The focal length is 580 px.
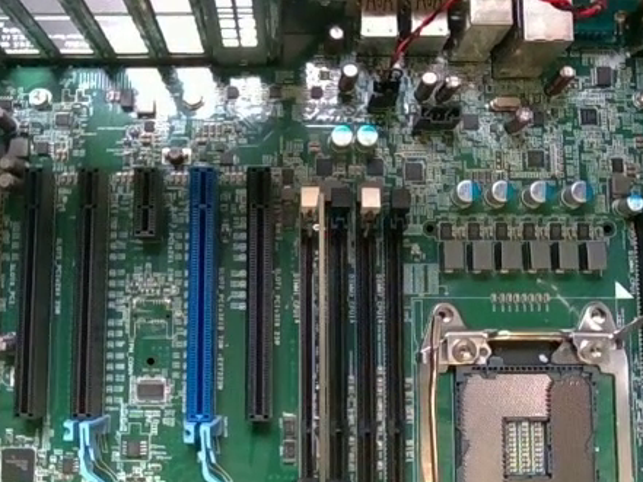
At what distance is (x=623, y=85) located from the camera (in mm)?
232

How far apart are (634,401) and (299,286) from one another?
129 millimetres

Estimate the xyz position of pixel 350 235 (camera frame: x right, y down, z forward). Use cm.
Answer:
(1.0, -0.2, 21.3)

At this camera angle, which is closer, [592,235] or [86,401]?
[86,401]

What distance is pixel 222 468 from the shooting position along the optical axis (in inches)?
7.79

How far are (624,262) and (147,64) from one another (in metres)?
0.194

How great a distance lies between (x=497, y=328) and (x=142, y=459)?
0.451 ft

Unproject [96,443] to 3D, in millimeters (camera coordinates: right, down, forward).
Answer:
(-79, 71, 192)

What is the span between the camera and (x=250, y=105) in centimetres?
22.1

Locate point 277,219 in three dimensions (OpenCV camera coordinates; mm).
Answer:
(-16, -8, 214)

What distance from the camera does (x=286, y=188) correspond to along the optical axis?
216 millimetres

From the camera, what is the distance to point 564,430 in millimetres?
207

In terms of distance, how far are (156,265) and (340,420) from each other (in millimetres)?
87

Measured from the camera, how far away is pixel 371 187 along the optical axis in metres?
0.200

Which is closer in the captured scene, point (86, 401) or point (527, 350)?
point (86, 401)

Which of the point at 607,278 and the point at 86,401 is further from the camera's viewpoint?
the point at 607,278

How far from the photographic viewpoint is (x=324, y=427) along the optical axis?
0.201 m

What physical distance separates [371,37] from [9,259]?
155mm

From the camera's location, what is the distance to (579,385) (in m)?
0.210

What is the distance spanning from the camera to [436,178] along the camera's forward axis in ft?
0.724

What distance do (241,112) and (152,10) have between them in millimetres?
48
